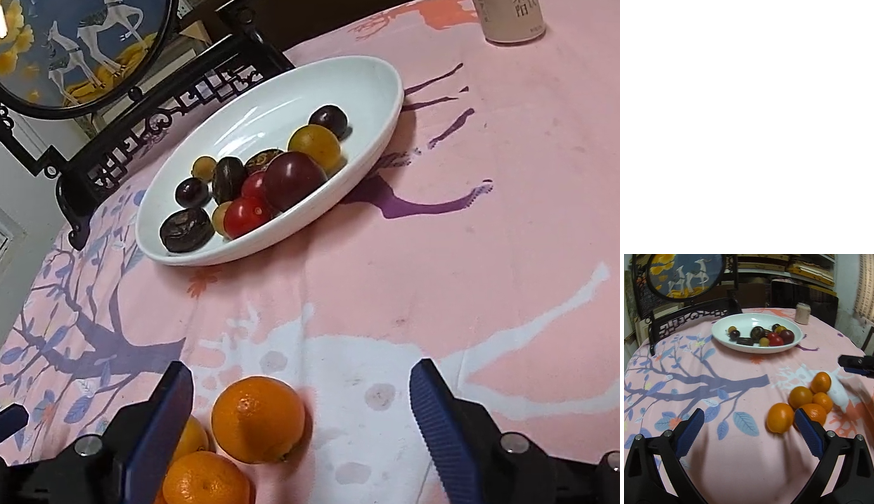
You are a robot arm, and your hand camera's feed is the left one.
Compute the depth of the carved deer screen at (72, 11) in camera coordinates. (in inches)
Roughly 14.3in.

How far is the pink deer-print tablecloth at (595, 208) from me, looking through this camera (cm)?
Roughly 15.7cm.

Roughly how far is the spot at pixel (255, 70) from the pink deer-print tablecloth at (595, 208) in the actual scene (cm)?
Roughly 45.6cm.

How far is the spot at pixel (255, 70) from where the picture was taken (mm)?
Roughly 488mm.

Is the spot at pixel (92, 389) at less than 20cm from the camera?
No.

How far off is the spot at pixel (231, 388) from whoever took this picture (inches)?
Roughly 6.3in.

